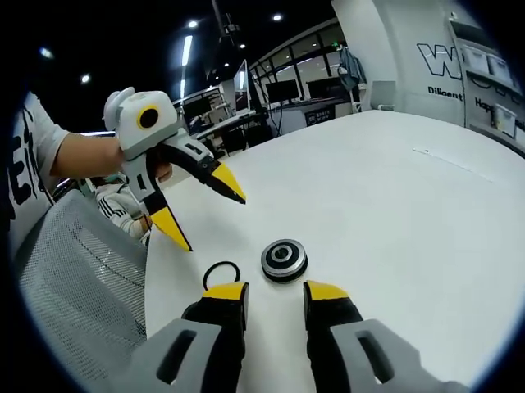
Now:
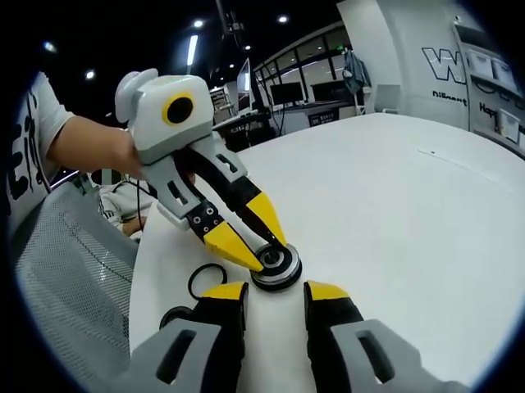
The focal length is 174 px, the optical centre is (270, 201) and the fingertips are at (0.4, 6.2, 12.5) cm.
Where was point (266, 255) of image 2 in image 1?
[276, 251]
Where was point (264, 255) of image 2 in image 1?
[274, 251]
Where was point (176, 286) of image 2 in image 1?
[192, 283]
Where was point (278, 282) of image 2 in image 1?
[287, 275]
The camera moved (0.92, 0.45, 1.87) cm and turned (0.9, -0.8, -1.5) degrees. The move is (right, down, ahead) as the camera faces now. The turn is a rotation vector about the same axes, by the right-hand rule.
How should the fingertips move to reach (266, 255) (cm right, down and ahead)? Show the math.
In image 1: (276, 251)
Lens distortion: too large to triangulate
Depth by eye ≈ 13.4 cm
Right of the camera ≈ -0.3 cm
Down from the camera ≈ 4.4 cm
From the fingertips = (right, down, depth) - fingertips = (-0.3, 4.4, 13.4) - (0.4, 6.2, 12.5) = (-0.7, -1.8, 0.9) cm
Is that point where the fingertips would close? maybe
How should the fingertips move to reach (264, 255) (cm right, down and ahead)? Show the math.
In image 1: (274, 251)
Lens distortion: small
Without the rotation = (274, 251) rotated by (-0.9, 0.8, 1.5) degrees = (275, 254)
Disparity in x = 275 - 264 = 11 px
Pixels from centre = 275 - 270 = 5 px
Depth = (focal length * move right - pixels from centre * move ahead) / disparity = (174 * 0.92 - 5 * 1.87) / 11 = (160.08 - 9.35) / 11 = 150.73 / 11 = 13.7 cm
Right of the camera ≈ -0.5 cm
Down from the camera ≈ 4.5 cm
From the fingertips = (right, down, depth) - fingertips = (-0.5, 4.5, 13.7) - (0.4, 6.2, 12.5) = (-0.9, -1.7, 1.2) cm
Is that point where the fingertips would close? maybe
